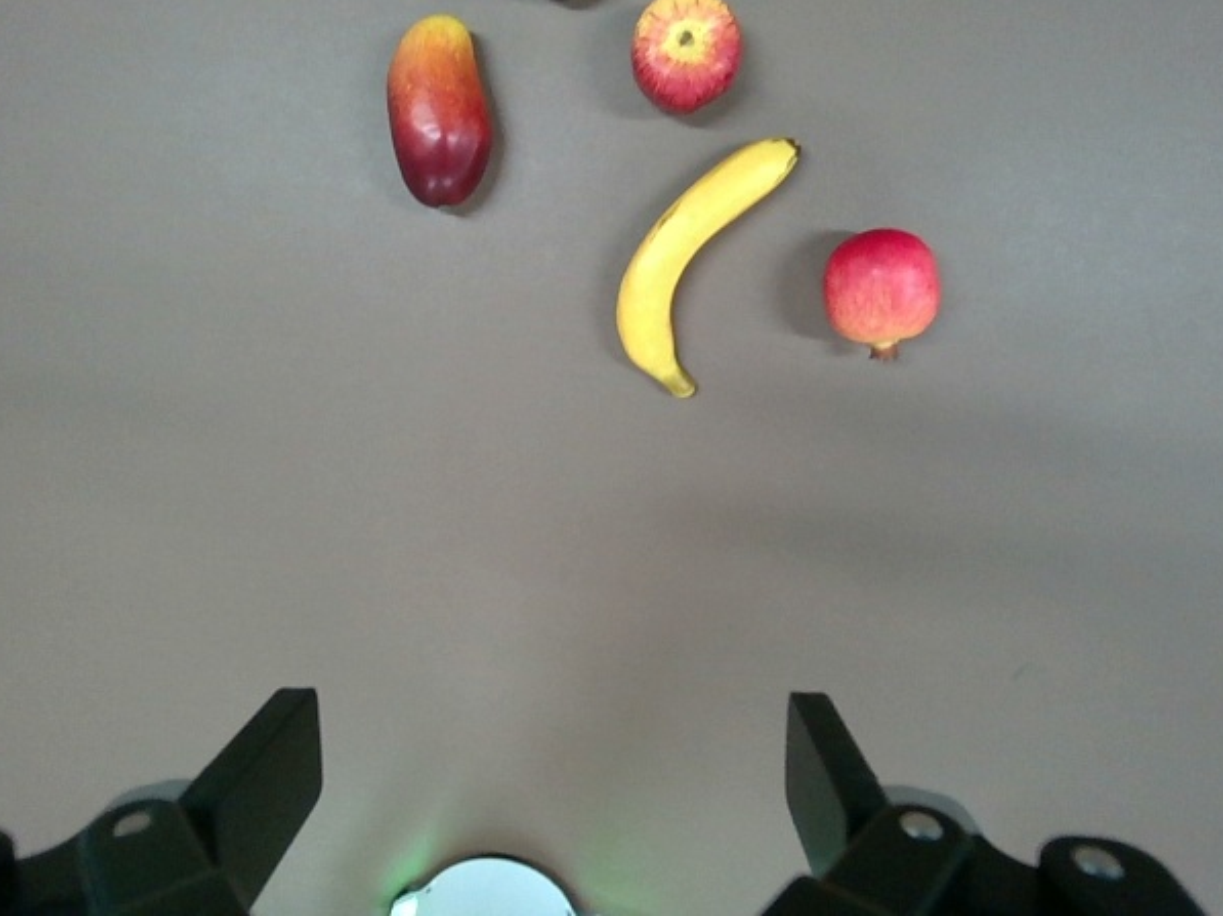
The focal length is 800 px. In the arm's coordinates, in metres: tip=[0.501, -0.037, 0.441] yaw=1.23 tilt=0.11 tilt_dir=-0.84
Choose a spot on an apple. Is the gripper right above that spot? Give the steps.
Apple: pixel (687, 50)
Where the gripper would land: (620, 404)
Error right in the image ~ 0.048 m
Error up in the image ~ 0.232 m
Image right, in the arm's axes = (cos(yaw), sin(yaw)) = (cos(1.23), sin(1.23)) = (0.334, 0.942)
Image up, in the arm's axes = (-sin(yaw), cos(yaw)) = (-0.942, 0.334)
Move = error right * image right + error up * image up = 0.048 * (0.334, 0.942) + 0.232 * (-0.942, 0.334) = (-0.203, 0.123) m
Target = tip + move = (0.501, -0.037) + (-0.203, 0.123) = (0.298, 0.086) m
Length of the move = sqrt((-0.203)**2 + 0.123**2) = 0.237 m
Lined up (within 0.02 m)? 0.237 >= 0.02, so no
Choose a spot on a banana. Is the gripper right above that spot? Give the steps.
Banana: pixel (666, 246)
Where the gripper would land: (620, 404)
Error right in the image ~ 0.035 m
Error up in the image ~ 0.114 m
Image right, in the arm's axes = (cos(yaw), sin(yaw)) = (cos(1.23), sin(1.23)) = (0.334, 0.942)
Image up, in the arm's axes = (-sin(yaw), cos(yaw)) = (-0.942, 0.334)
Move = error right * image right + error up * image up = 0.035 * (0.334, 0.942) + 0.114 * (-0.942, 0.334) = (-0.096, 0.071) m
Target = tip + move = (0.501, -0.037) + (-0.096, 0.071) = (0.405, 0.034) m
Length of the move = sqrt((-0.096)**2 + 0.071**2) = 0.119 m
Lined up (within 0.02 m)? 0.119 >= 0.02, so no
